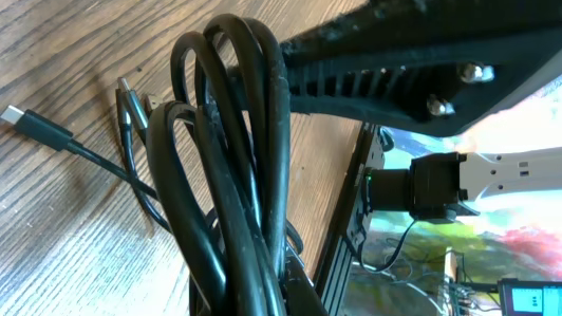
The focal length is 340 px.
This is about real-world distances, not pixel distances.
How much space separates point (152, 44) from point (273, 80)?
0.660ft

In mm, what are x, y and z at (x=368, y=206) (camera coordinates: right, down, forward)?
(126, 70, 504)

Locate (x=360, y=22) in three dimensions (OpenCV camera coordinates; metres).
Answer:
(0.017, -0.029, 0.073)

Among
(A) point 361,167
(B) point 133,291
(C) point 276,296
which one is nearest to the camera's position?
(C) point 276,296

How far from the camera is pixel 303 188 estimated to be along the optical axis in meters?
0.425

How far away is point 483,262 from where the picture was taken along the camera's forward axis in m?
1.528

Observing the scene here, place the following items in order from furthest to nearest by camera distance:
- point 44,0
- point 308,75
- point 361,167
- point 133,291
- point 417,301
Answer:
1. point 417,301
2. point 361,167
3. point 133,291
4. point 44,0
5. point 308,75

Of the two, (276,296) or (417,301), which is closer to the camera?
(276,296)

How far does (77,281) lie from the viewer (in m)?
0.196

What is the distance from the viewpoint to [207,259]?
6.3 cm

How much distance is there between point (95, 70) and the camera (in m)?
0.209

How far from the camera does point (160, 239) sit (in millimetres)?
245

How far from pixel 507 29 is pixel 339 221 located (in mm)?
432

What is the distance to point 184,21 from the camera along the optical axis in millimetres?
271

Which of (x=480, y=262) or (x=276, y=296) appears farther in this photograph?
(x=480, y=262)

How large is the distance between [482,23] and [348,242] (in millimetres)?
433

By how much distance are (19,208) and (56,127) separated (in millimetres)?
46

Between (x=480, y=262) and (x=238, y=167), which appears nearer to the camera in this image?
(x=238, y=167)

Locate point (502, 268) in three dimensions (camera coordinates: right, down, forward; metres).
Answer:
(0.957, 0.480, 1.509)

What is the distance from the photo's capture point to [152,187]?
24.2 cm

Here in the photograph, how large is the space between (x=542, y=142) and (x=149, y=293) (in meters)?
1.148

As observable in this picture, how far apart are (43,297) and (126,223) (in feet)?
0.193

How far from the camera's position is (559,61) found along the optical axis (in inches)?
2.75
